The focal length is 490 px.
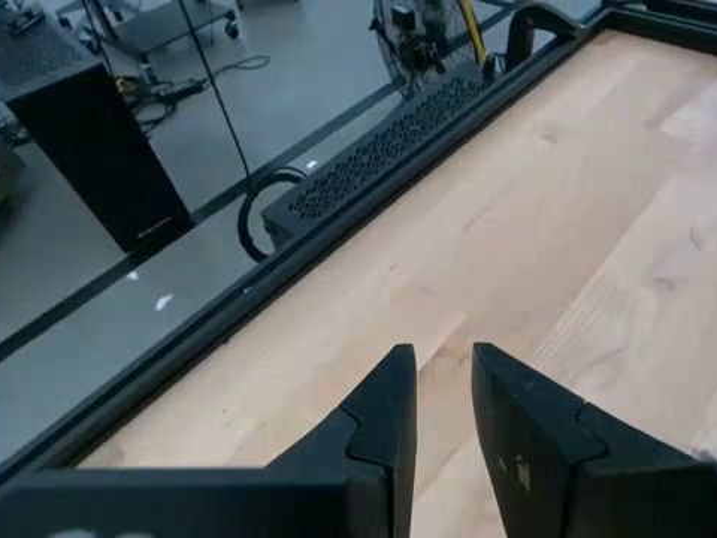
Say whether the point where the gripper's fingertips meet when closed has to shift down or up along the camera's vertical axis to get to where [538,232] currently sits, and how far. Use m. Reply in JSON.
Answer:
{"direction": "up", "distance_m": 0.047}

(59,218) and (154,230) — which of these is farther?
(59,218)

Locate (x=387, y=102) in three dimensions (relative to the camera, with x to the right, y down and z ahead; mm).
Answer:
(128, -713, 2076)

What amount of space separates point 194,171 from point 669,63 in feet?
5.78

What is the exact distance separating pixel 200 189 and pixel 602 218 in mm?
1720

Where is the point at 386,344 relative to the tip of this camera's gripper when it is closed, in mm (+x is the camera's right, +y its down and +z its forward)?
(0, 28, 199)

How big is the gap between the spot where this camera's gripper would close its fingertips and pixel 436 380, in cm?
18.6

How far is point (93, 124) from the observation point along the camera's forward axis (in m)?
1.32

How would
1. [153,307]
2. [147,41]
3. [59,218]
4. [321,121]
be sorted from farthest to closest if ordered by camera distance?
[147,41] → [321,121] → [59,218] → [153,307]

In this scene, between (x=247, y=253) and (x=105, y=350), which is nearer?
(x=105, y=350)

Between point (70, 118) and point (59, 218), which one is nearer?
point (70, 118)

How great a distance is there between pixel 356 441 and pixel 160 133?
2337 millimetres

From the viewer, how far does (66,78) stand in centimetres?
122.6

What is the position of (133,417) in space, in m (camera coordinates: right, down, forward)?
(-0.134, 0.089, 0.299)

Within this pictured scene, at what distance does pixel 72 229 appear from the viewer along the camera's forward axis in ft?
5.62

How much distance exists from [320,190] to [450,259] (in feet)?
1.85

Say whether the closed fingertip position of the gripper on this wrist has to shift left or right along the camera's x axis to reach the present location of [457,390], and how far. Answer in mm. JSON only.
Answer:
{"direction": "right", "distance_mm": 40}

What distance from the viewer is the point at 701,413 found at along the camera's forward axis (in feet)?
0.82

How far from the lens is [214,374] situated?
0.31 metres

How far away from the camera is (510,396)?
0.252 feet

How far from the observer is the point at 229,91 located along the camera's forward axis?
2.31 meters

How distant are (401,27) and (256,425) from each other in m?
1.58

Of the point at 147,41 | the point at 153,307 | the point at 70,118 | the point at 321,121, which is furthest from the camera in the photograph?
the point at 147,41

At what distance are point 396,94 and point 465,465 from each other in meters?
2.05

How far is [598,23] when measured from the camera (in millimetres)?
514

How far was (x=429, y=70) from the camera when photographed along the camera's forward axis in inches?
65.46

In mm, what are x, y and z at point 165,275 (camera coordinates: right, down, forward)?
(-587, 21, 1520)
